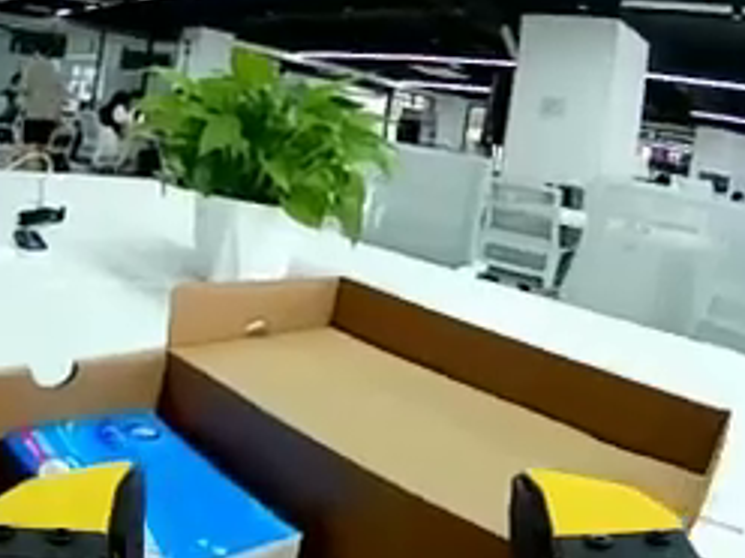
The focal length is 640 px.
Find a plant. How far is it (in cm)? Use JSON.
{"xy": [265, 136], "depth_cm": 83.1}
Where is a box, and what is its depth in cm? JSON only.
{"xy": [364, 412], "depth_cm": 32.9}
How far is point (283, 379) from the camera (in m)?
0.358
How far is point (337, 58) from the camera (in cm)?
517.7
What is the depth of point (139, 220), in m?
1.332
